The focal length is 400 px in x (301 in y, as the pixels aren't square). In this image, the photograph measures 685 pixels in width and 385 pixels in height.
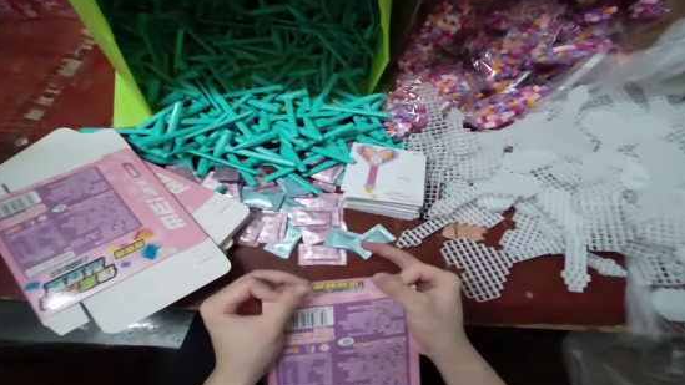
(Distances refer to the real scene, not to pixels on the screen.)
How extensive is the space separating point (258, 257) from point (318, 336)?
15.9cm

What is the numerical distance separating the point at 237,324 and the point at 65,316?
7.58 inches

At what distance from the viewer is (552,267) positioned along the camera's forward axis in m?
0.497

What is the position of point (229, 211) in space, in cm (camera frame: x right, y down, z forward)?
(-12.9, 2.7, 45.9)

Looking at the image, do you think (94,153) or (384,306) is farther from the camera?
(94,153)

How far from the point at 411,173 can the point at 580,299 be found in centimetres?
27.9

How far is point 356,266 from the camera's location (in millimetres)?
472

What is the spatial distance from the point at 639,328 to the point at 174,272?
1.708 feet

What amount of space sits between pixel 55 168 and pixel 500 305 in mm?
552

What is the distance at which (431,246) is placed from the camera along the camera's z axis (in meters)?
0.491

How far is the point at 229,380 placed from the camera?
0.320m

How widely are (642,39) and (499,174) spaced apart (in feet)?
1.103

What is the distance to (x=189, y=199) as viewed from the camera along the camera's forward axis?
1.505ft

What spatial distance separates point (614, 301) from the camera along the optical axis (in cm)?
49.3

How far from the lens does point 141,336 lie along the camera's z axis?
1.046 metres

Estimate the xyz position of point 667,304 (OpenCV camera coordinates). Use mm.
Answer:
(390, 175, 493)

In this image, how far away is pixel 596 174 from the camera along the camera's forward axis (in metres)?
0.483

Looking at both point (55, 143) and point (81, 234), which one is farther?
point (55, 143)

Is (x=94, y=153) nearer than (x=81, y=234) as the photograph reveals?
No

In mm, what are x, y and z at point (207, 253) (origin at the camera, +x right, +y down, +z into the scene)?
(-141, 82, 427)

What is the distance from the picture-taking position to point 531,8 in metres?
0.563

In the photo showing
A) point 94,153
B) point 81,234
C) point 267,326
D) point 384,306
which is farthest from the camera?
point 94,153

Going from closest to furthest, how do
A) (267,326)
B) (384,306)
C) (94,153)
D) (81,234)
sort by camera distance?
(267,326) → (384,306) → (81,234) → (94,153)
